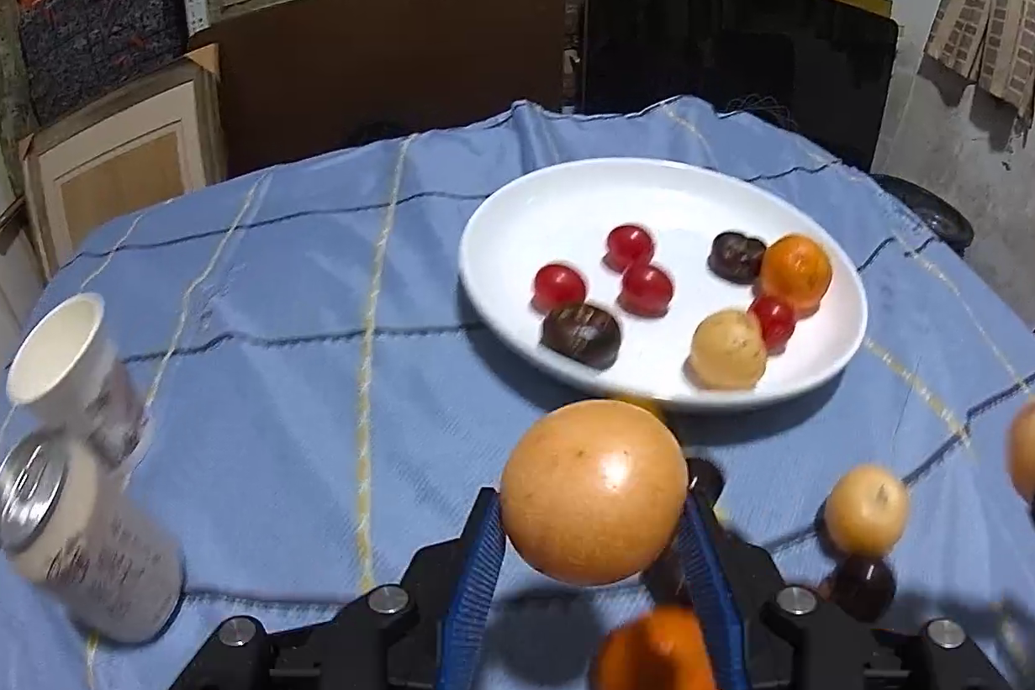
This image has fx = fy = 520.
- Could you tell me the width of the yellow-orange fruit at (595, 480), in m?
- Measured across, the yellow-orange fruit at (595, 480) comes to 0.039 metres.
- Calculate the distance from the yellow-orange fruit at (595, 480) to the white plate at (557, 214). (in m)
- Measured point to point, the yellow-orange fruit at (595, 480) and the white plate at (557, 214) are 0.296 metres apart.
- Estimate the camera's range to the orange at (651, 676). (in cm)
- From where the picture was taken, the orange at (651, 676) is about 14.3 centimetres away.
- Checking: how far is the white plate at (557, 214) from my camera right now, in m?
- Along the camera's viewing axis, the white plate at (557, 214) is 0.364 metres out.
